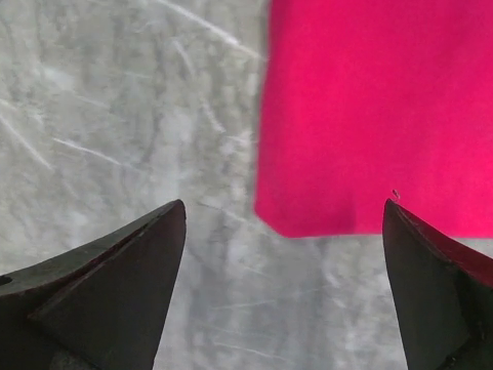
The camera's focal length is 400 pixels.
Straight-line range from the fingertips to the red cloth at (442, 71): 10.0 centimeters.
